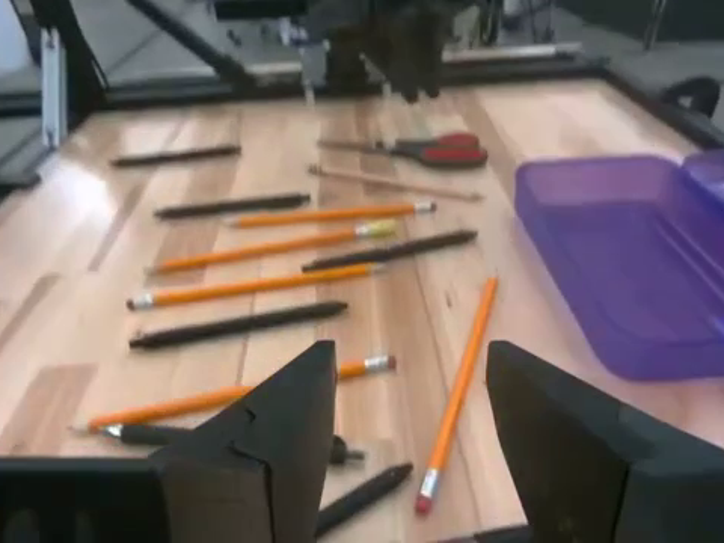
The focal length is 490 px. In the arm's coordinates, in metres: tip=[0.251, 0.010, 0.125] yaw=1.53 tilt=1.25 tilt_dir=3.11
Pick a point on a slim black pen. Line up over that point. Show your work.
Slim black pen: pixel (165, 338)
Where the gripper would land: below the picture
Offset right in the picture ≈ -0.144 m
Offset up in the picture ≈ 0.145 m
Picture right, in the arm's axes = (cos(yaw), sin(yaw)) = (cos(1.53), sin(1.53)) = (0.041, 0.999)
Picture up, in the arm's axes = (-sin(yaw), cos(yaw)) = (-0.999, 0.041)
Move = offset right * picture right + offset up * picture up = -0.144 * (0.041, 0.999) + 0.145 * (-0.999, 0.041) = (-0.151, -0.138) m
New position = tip + move = (0.251, 0.010) + (-0.151, -0.138) = (0.100, -0.128) m
Distance to move = sqrt((-0.151)^2 + (-0.138)^2) = 0.205 m
Lined up already (within 0.02 m)? 0.205 >= 0.02, so no
